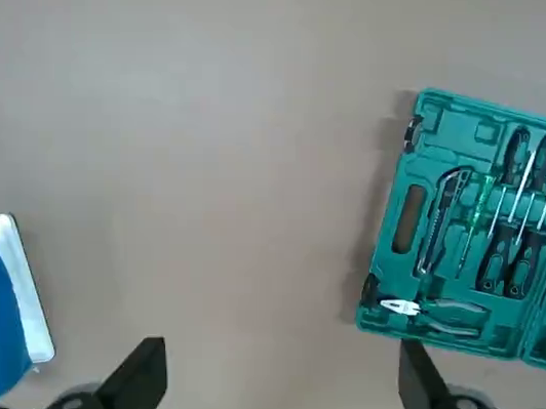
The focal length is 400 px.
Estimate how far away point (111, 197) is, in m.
0.584
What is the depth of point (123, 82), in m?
0.551
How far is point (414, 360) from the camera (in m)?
0.122
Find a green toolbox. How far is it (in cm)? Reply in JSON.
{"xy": [502, 259], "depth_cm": 56.8}
